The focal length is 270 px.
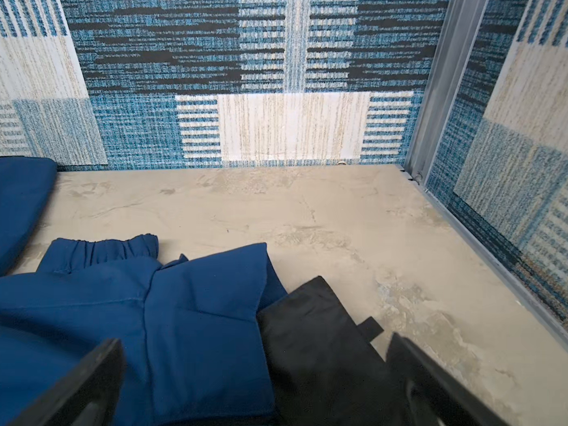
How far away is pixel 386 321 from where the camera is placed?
250mm

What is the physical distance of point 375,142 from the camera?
0.510 m

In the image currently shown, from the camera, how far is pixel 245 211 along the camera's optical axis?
36.4cm

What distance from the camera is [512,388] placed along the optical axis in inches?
8.54

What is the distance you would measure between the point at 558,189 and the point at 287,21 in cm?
37.6

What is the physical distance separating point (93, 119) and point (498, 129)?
1.973 feet

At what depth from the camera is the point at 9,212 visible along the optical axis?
0.312m

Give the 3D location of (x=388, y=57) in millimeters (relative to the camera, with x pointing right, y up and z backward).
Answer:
(160, 228, -437)

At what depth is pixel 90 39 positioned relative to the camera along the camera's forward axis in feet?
1.233

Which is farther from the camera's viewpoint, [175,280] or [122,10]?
[122,10]

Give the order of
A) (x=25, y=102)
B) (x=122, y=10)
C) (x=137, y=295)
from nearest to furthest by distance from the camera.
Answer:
(x=137, y=295)
(x=122, y=10)
(x=25, y=102)

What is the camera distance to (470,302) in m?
0.273

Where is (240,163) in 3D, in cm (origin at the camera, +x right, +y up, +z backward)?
(-8.3, 8.7, -50.4)

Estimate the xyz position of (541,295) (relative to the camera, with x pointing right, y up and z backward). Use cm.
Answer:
(28.0, -8.4, -33.5)

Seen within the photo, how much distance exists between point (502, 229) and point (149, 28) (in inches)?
21.60

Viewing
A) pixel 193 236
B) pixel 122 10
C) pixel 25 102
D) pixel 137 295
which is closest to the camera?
pixel 137 295

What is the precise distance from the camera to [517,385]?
219 mm

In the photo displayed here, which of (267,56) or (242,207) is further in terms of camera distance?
(267,56)

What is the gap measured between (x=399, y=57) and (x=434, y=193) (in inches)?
8.68

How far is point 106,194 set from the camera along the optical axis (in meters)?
0.378

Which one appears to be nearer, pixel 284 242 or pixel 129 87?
pixel 284 242

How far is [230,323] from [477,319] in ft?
0.706

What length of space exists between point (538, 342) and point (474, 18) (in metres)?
0.380
